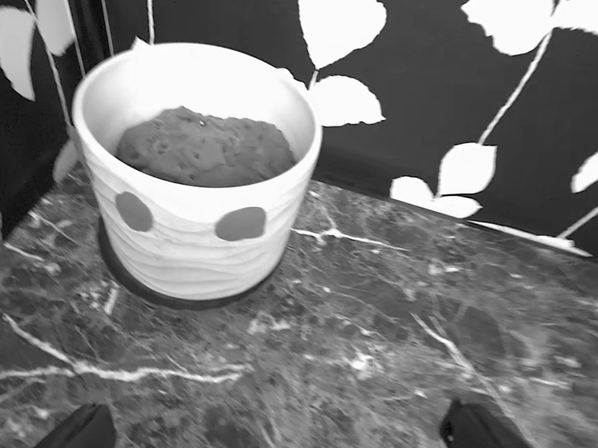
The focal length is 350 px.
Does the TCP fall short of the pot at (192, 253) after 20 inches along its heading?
no
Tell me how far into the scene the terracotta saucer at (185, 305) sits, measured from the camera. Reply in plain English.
13.4 inches.
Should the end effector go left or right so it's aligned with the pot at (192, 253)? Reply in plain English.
Looks like left.
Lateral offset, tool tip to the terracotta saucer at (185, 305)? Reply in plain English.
About 3.6 inches to the left.
